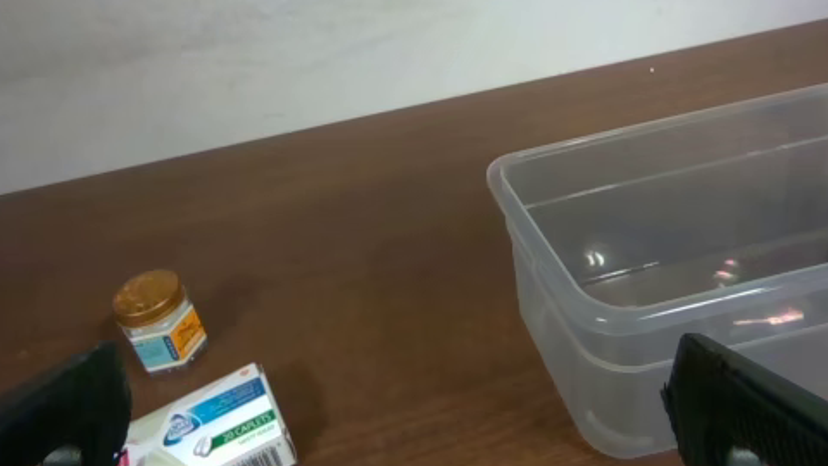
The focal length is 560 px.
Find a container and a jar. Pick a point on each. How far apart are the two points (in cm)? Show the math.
Container: at (668, 211), depth: about 33.4 cm
Jar: at (154, 311), depth: about 31.3 cm
Gap across the image: about 30.3 cm
Depth gap = 33.4 - 31.3 = 2.1 cm
Straight-line distance = sqrt(gap across the image^2 + depth gap^2) = sqrt(30.3^2 + 2.1^2) = 30.4 cm
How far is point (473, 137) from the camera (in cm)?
54.2
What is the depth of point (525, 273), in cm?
28.0
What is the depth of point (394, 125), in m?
0.59
